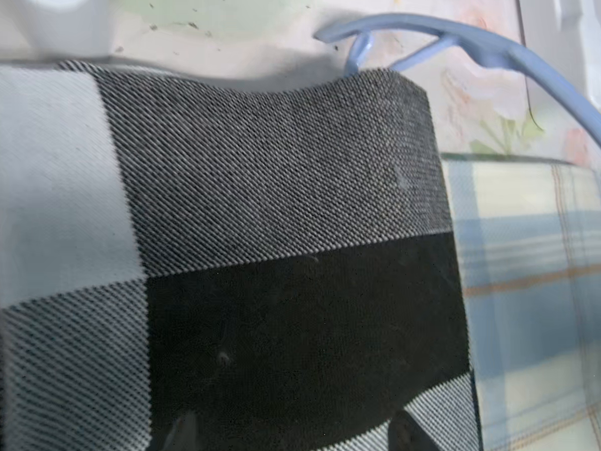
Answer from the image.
Q: how far do the fingers have to go forward to get to the plaid cloth @ [543, 297]
Roughly is fine.
A: ~14 centimeters
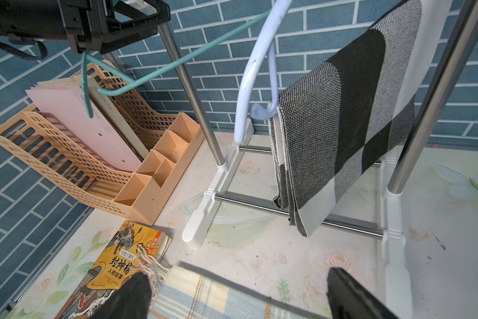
Q: how far do the fingers have to go forward to get to the plaid cloth @ [197, 307]
Roughly is fine.
A: ~16 centimeters
